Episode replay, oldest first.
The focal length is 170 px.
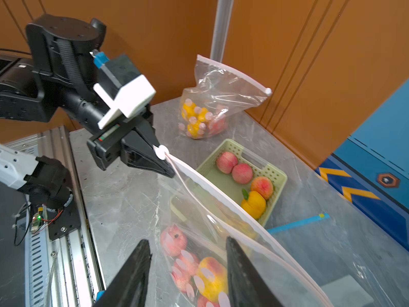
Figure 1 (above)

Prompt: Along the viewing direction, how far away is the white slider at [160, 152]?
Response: approximately 21.6 cm

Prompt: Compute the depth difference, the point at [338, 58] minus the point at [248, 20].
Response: approximately -16.0 cm

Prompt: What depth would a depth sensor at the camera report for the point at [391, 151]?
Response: approximately 50.4 cm

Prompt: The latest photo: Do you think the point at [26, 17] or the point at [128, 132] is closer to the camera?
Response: the point at [128, 132]

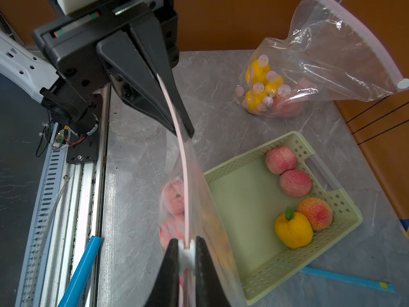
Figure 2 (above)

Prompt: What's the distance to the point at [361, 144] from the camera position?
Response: approximately 57.2 cm

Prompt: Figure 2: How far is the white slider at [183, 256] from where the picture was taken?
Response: approximately 8.3 cm

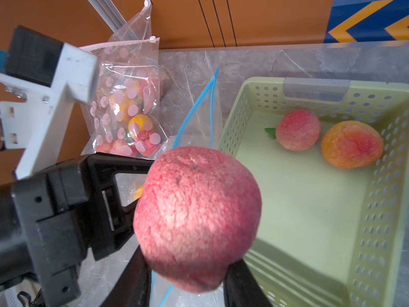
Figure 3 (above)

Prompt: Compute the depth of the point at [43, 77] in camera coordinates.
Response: approximately 9.4 cm

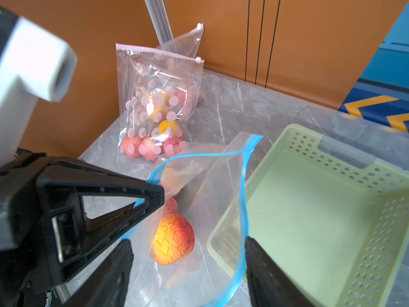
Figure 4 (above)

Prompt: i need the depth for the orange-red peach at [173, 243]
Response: approximately 23.3 cm

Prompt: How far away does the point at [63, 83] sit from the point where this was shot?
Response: approximately 9.4 cm

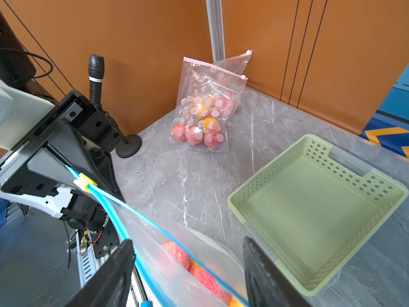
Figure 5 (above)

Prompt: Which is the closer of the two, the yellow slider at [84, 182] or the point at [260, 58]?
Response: the yellow slider at [84, 182]

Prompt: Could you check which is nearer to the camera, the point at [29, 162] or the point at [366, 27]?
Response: the point at [29, 162]

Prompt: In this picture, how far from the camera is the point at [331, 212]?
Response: approximately 44.9 cm

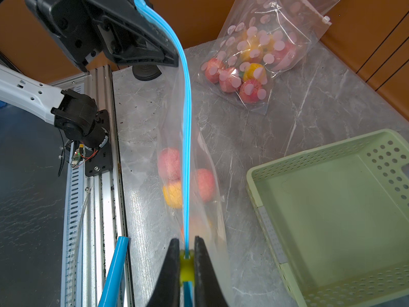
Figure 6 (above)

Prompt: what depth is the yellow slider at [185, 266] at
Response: approximately 8.2 cm

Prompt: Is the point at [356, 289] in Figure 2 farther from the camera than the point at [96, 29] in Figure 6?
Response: yes

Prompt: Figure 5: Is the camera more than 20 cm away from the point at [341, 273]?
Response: yes

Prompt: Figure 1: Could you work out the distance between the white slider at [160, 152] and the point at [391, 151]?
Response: approximately 61.4 cm

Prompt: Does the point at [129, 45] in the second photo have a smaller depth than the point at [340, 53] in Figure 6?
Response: yes

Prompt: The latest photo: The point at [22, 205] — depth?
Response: approximately 39.0 cm

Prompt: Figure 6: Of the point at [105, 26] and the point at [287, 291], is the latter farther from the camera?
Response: yes

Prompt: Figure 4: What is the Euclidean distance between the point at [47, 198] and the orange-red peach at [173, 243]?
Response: approximately 18.0 cm

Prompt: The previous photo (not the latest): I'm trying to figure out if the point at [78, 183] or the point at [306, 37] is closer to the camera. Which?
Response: the point at [78, 183]

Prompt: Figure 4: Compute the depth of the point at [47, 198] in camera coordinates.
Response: approximately 8.3 cm

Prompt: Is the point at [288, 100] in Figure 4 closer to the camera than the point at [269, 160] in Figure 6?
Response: no

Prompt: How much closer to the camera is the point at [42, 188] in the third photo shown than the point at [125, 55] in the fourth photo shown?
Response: 39.7 cm

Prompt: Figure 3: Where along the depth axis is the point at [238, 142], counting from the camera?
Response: approximately 34.3 cm

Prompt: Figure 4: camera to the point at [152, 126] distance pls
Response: approximately 44.0 cm

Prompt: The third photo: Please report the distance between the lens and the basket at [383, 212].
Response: approximately 22.7 cm

